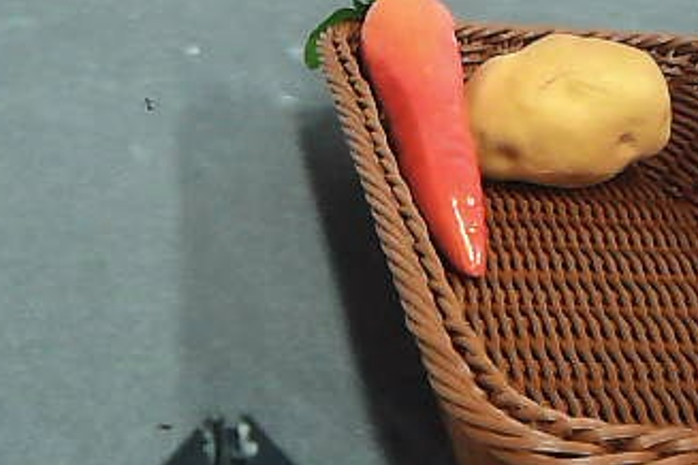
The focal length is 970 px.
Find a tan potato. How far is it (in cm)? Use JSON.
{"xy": [570, 107], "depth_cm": 39.6}
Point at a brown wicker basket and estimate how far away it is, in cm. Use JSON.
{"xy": [662, 378], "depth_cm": 32.5}
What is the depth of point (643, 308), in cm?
35.9
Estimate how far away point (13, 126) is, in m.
0.459
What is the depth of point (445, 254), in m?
0.362
